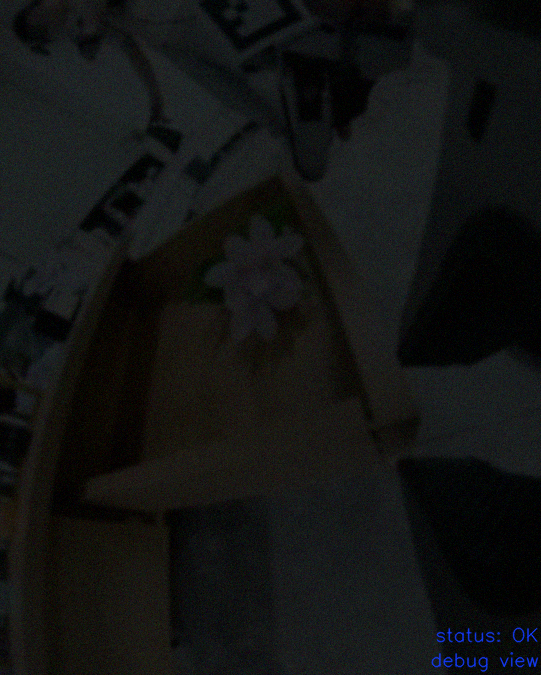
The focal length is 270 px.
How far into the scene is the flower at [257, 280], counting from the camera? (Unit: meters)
0.247 m
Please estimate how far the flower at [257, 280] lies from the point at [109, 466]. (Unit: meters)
0.269 m
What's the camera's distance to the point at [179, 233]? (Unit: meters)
0.375 m
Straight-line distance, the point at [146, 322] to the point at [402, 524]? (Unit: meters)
0.527 m
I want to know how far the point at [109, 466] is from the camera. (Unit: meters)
0.265 m
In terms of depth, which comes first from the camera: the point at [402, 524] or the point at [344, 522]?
The point at [402, 524]
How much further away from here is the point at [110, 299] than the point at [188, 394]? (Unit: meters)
0.129 m
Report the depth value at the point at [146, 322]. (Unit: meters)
0.411 m
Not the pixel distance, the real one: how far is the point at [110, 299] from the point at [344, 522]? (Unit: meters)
0.547 m
